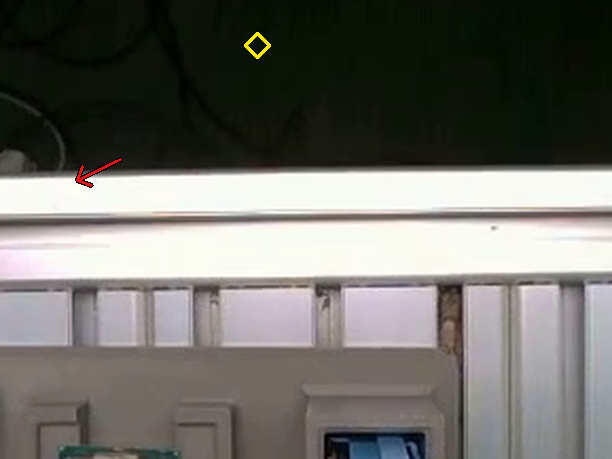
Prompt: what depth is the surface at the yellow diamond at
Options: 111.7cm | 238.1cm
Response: 111.7cm

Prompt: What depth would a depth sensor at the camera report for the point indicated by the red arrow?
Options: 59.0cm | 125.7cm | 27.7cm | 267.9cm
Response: 27.7cm

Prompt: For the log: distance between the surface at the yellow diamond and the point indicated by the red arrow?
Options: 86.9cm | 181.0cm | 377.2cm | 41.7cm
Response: 86.9cm

